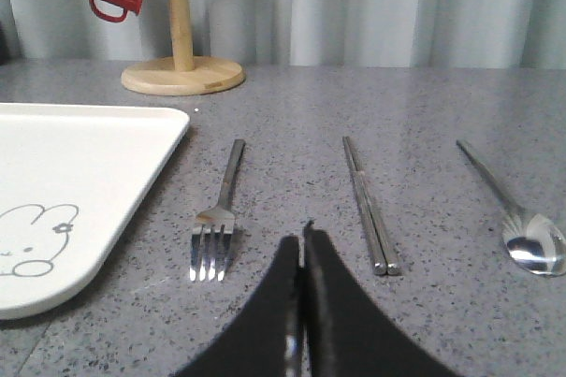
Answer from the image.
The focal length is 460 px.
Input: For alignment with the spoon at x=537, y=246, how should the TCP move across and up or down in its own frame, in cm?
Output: 14 right, 8 down
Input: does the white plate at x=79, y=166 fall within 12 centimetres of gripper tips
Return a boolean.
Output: False
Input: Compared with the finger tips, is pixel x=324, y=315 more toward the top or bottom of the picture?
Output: Bottom
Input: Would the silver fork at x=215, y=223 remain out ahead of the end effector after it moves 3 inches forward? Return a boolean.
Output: True
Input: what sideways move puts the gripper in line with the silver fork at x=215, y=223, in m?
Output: 0.05 left
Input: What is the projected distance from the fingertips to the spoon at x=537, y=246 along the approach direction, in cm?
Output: 14
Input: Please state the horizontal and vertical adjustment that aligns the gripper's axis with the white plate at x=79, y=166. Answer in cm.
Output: 17 left, 7 down
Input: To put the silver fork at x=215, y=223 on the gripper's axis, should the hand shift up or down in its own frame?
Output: down
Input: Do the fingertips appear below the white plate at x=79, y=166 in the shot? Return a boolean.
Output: True
